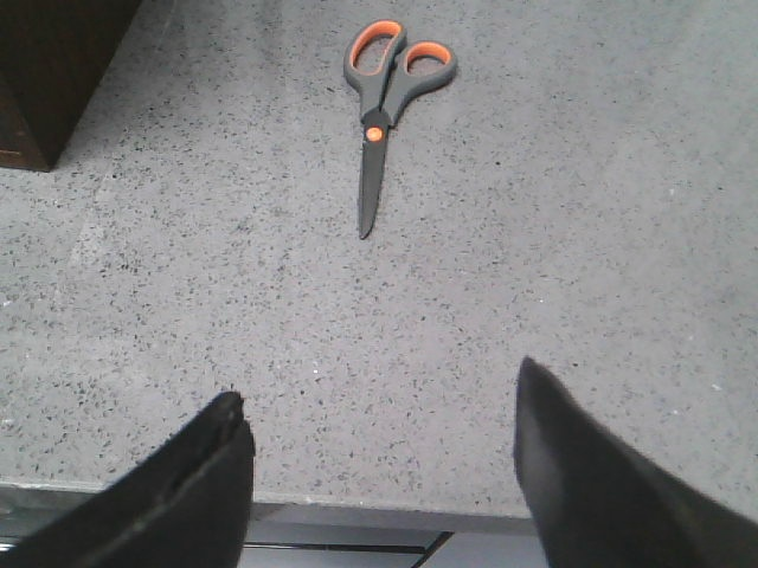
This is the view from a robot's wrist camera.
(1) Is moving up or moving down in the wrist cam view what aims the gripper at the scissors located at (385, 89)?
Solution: Up, in its own frame.
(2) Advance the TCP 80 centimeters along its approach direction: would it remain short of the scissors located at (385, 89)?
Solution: No.
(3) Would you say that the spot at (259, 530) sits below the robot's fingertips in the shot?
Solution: Yes.
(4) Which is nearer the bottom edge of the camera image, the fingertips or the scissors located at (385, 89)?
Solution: The fingertips are nearer the bottom of the camera image than the scissors located at (385, 89).
